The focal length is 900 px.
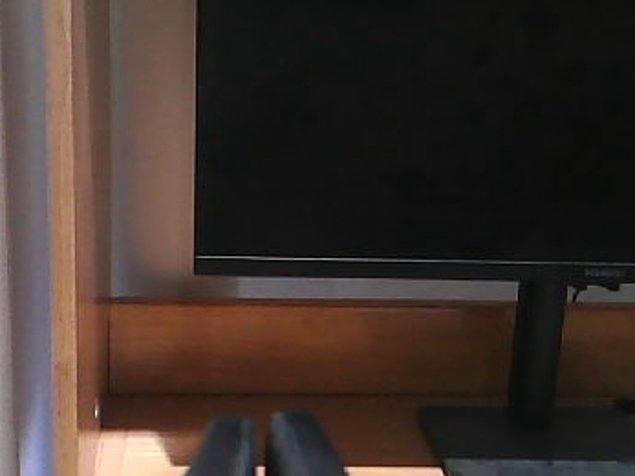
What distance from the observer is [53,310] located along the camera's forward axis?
0.508 meters

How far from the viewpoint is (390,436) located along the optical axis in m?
0.701

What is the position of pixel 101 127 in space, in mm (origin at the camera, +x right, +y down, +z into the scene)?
(-158, -81, 657)

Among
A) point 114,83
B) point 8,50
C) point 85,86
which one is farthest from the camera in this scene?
point 114,83

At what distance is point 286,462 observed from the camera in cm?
10.0

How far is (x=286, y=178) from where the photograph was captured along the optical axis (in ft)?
1.854

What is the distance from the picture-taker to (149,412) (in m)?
0.720

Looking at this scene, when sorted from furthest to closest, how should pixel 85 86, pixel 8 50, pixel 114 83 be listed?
1. pixel 114 83
2. pixel 8 50
3. pixel 85 86

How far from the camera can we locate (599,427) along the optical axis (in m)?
0.723

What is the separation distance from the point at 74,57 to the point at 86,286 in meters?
0.151

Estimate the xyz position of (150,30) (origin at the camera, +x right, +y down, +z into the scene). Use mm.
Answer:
(-135, -168, 731)

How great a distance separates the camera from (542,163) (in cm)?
57.9

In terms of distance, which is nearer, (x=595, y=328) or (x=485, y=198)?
(x=485, y=198)

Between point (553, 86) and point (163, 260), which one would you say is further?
point (163, 260)

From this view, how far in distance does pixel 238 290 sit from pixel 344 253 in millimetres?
223

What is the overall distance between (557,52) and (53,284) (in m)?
0.331

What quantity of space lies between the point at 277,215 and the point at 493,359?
11.76 inches

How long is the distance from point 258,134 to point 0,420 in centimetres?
28.0

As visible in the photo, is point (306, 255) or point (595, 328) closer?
point (306, 255)

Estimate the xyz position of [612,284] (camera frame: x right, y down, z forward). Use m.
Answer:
(0.190, 0.030, 0.603)

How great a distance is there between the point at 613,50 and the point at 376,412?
0.336 m

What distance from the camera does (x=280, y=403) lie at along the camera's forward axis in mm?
748

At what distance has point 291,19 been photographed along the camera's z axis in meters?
0.548
